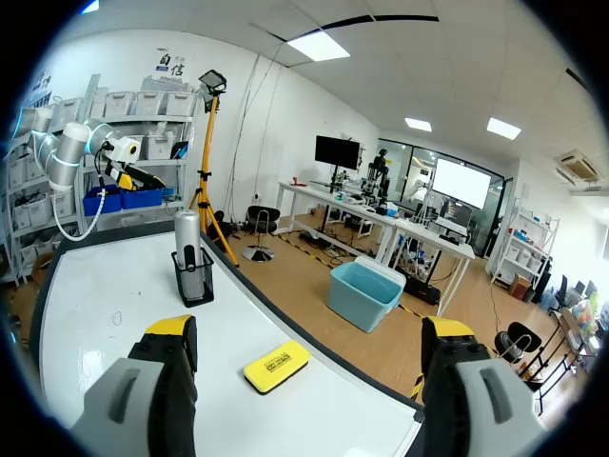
Question: How far are the spot at x=187, y=241 and point x=364, y=354 from each other in m? Answer in JSON.
Answer: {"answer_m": 1.32}

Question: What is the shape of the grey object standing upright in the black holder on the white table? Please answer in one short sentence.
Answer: The grey object is cylindrical.

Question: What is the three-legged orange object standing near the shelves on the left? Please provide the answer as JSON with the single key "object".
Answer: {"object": "tripod"}

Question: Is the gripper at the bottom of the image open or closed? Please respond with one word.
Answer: Open

Question: Tell me how far into the scene the spot at x=187, y=241 sits, measured from the camera. Use m. Answer in JSON.
Answer: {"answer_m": 0.32}

